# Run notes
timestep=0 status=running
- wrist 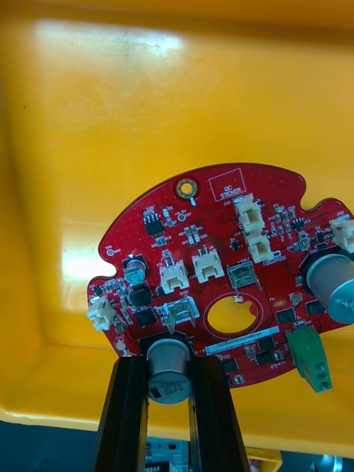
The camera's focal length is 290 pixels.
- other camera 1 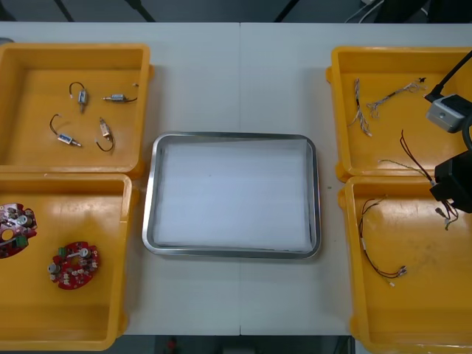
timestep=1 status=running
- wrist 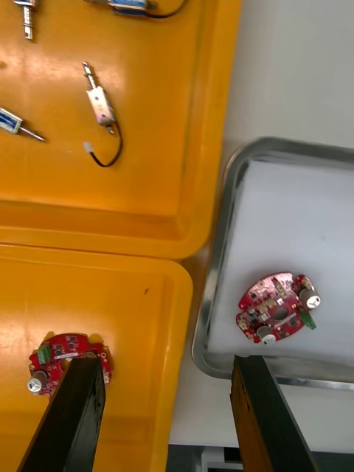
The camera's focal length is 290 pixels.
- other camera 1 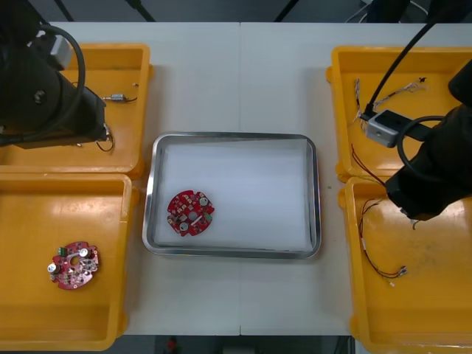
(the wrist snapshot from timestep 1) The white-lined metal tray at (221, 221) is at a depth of 27.2 centimeters.
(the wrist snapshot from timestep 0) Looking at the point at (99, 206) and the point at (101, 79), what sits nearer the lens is the point at (101, 79).
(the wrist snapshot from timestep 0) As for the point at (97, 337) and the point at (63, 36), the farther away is the point at (97, 337).
